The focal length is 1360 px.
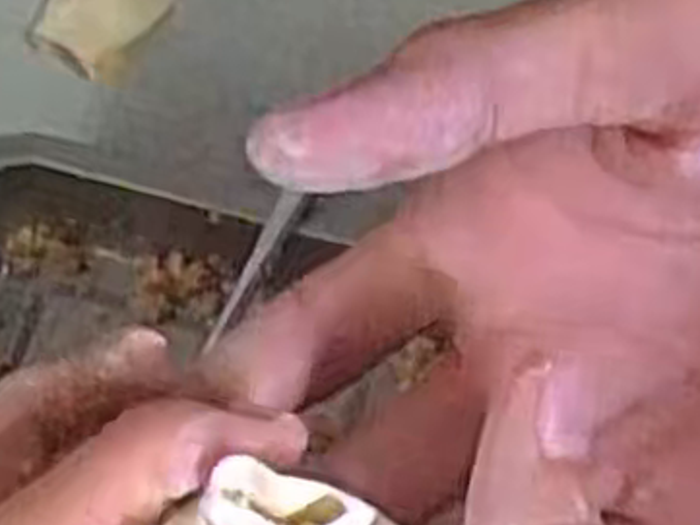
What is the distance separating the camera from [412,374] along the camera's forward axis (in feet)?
0.751

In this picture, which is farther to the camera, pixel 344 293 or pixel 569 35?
pixel 344 293

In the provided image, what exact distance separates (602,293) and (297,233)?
10.03 inches

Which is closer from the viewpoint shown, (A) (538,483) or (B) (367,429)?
(A) (538,483)

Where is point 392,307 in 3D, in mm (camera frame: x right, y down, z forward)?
(7, 8, 229)

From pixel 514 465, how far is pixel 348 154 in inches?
1.90

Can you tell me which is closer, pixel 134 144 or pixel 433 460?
pixel 433 460

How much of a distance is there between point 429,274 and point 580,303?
0.025 meters

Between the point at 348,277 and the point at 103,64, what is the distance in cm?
34.0

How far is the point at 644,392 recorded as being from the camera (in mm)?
222

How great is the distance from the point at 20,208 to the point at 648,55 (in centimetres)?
35.8

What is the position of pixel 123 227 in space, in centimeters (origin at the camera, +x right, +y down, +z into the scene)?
(-8.5, -1.3, 50.8)

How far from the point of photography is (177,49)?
551 millimetres

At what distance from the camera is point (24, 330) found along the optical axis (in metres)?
0.499

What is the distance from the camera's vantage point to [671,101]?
0.197 meters

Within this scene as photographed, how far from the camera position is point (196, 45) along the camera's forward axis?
0.552 meters

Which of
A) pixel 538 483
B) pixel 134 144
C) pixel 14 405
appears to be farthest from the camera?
pixel 134 144

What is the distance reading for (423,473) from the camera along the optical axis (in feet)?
0.728

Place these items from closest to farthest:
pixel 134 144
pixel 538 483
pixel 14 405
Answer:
pixel 538 483 → pixel 14 405 → pixel 134 144

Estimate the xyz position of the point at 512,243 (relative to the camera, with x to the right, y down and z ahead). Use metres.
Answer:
(0.026, -0.003, 0.224)

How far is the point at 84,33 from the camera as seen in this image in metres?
0.547

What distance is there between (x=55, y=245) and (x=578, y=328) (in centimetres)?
31.9

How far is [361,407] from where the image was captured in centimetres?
23.0
